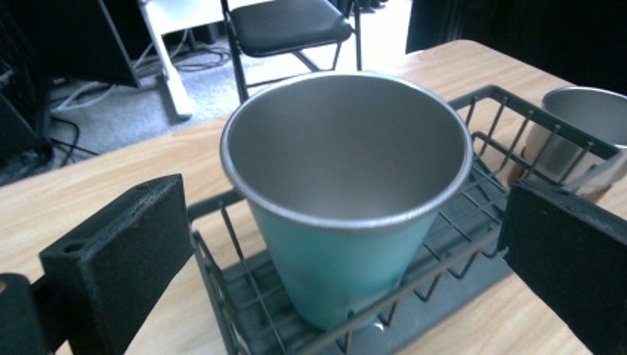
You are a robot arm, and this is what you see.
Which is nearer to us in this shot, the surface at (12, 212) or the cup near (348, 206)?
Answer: The cup near (348, 206) is closer.
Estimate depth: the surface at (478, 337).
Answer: I'd estimate 21.0 cm.
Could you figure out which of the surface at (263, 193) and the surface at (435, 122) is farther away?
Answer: The more distant is the surface at (263, 193).
